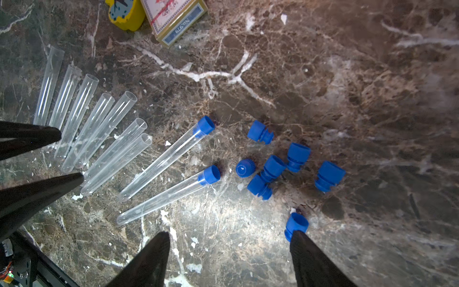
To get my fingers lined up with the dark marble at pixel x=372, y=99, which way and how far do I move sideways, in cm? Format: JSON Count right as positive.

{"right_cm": 10.7}

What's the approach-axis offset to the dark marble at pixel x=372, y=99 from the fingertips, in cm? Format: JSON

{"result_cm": 6.0}

